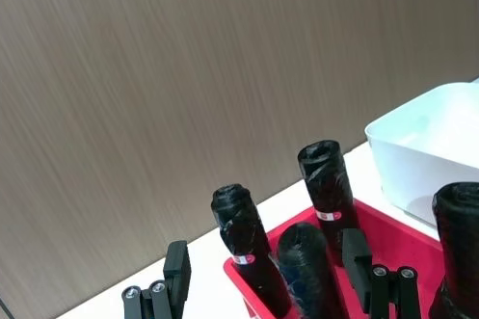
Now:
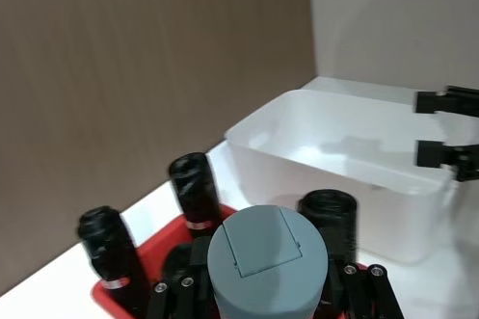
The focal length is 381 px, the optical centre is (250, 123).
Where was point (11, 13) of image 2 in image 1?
[172, 16]
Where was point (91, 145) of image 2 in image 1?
[235, 134]
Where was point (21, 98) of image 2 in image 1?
[178, 89]
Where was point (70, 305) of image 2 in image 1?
[210, 277]
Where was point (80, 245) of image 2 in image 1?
hidden
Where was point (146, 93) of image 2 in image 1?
[288, 88]
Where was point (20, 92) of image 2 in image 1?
[178, 83]
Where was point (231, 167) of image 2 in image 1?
[374, 166]
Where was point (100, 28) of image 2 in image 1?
[246, 25]
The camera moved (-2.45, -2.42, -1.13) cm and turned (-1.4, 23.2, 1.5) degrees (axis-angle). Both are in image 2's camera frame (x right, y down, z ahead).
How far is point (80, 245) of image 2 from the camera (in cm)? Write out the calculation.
In image 1: hidden, so can't triangulate
Depth by eye ≈ 56.3 cm
